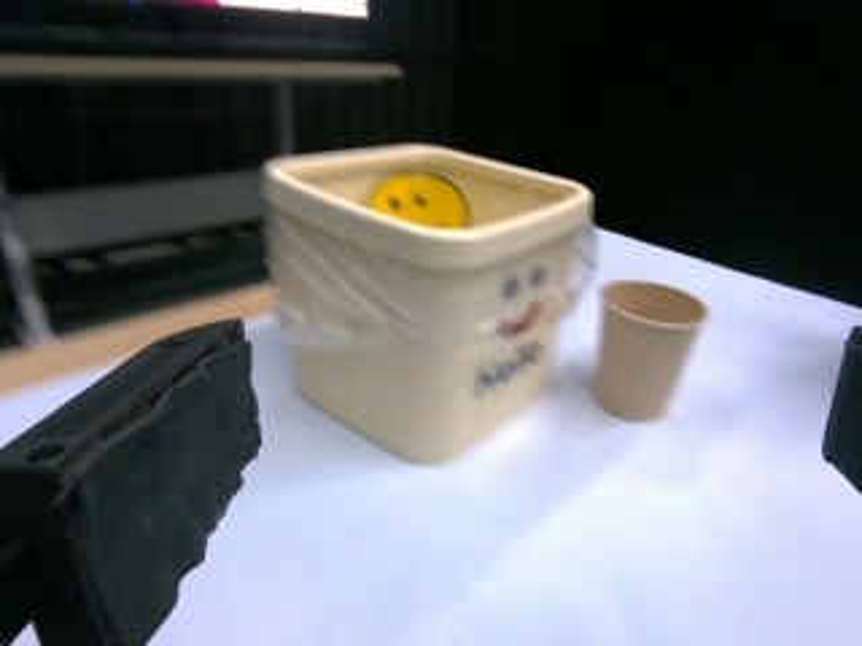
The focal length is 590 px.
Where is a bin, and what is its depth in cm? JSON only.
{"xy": [424, 305], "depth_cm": 29.7}
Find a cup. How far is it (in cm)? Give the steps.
Location: (634, 375)
Opposite edges: (647, 419), (655, 284)
Span in the image = √((655 − 647)² + (419 − 284)²) = 135 px
Actual span ≈ 9.8 cm
Distance from the camera = focal length × actual span ÷ span in the image = 590 × 9.8 ÷ 135 = 42.8 cm
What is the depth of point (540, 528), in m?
0.31
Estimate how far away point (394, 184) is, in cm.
44.0
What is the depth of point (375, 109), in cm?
239.1
